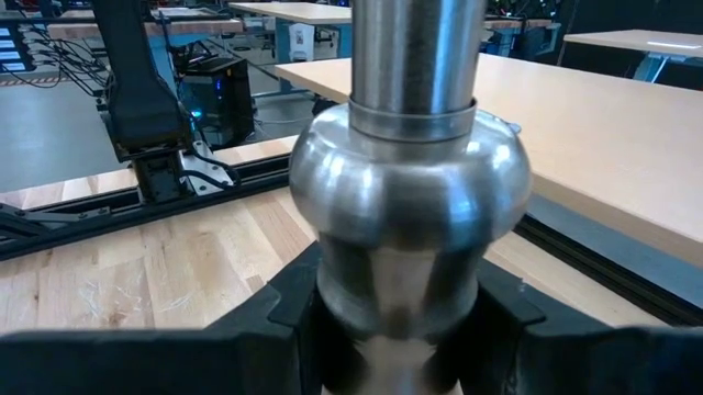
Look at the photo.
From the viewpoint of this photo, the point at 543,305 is 6.3 cm away.
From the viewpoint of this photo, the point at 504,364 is 6.5 cm away.
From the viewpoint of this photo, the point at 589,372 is 4.4 cm away.
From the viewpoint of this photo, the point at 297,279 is 7.6 cm away.
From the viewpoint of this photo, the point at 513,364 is 6.2 cm away.
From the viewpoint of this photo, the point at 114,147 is 37.0 cm away.
